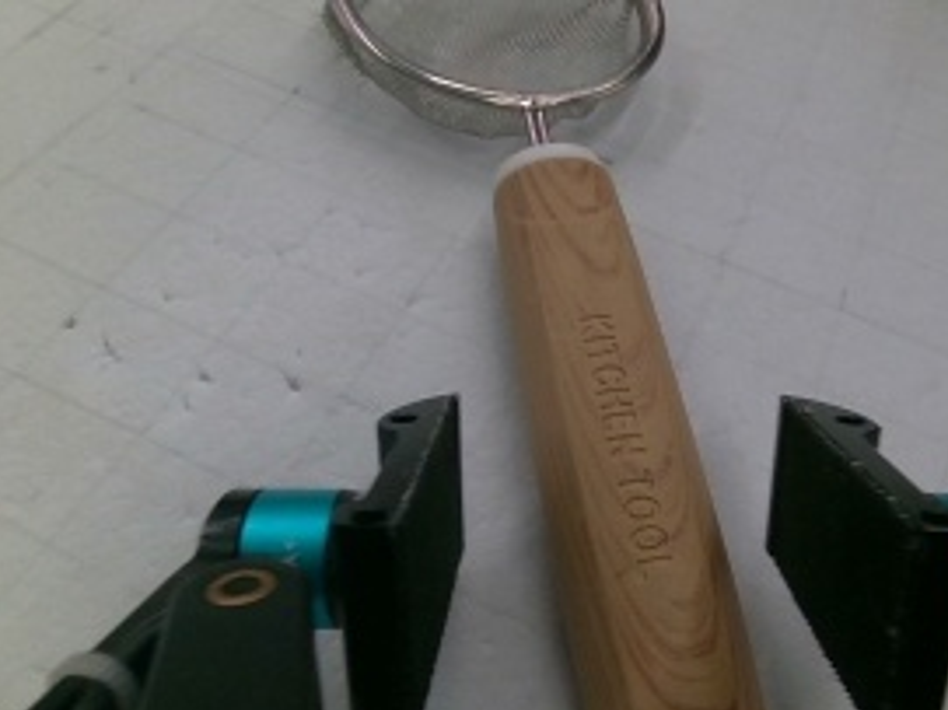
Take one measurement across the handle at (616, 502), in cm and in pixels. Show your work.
Physical size ~ 2.1 cm
Opposite edges: (550, 518), (703, 482)
Size in pixels = sqrt((703 - 550)**2 + (518 - 482)**2) = 157 px
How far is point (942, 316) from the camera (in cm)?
14.5
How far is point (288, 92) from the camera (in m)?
0.159
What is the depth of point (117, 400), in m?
0.119
